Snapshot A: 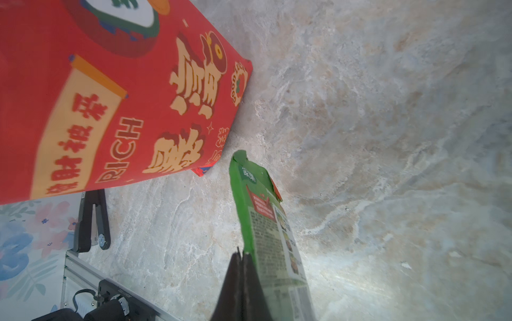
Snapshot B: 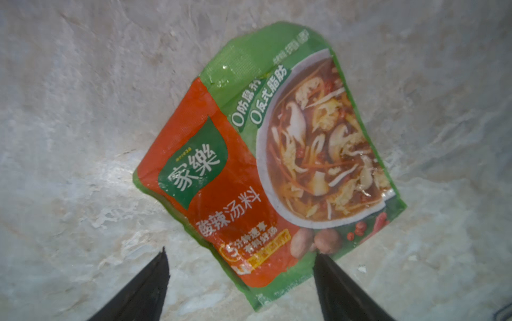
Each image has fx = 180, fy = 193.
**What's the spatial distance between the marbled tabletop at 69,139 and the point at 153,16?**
7.8 centimetres

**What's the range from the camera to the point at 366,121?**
12.0 centimetres

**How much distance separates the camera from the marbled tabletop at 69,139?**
9.3 centimetres

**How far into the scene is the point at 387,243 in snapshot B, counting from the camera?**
14.8 centimetres

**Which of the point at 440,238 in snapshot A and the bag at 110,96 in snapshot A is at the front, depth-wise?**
The bag at 110,96 in snapshot A

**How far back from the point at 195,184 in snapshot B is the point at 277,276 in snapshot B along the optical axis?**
2.3 centimetres

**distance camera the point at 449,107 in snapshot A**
20.7 centimetres

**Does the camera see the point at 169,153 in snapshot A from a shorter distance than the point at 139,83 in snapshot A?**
No

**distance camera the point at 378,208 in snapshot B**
12.4 centimetres

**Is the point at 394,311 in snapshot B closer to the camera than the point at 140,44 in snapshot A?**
No

